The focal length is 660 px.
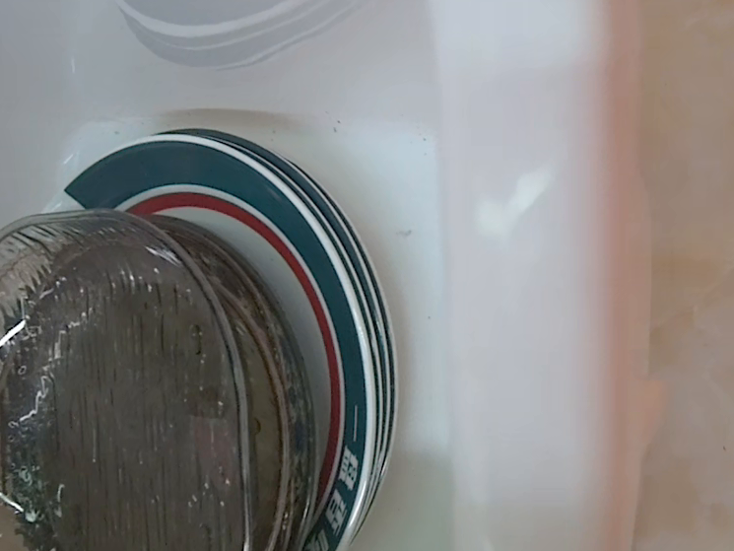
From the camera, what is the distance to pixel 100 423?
26.9 cm

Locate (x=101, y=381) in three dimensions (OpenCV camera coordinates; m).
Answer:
(-0.091, 0.036, 0.269)

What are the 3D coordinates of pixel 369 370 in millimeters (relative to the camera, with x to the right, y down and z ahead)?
(4, 31, 236)

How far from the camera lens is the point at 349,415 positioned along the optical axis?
23.9 cm

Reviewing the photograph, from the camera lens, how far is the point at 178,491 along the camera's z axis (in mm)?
249

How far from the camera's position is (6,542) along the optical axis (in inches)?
11.41

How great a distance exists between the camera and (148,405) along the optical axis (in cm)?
25.7

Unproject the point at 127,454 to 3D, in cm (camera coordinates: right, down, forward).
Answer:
(-8.1, 6.0, 26.1)

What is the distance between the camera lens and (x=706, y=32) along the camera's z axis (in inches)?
9.40

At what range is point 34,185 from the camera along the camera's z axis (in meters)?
0.327

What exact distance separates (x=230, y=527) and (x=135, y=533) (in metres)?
0.041

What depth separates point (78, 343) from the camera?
0.902 ft

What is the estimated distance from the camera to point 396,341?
10.28 inches
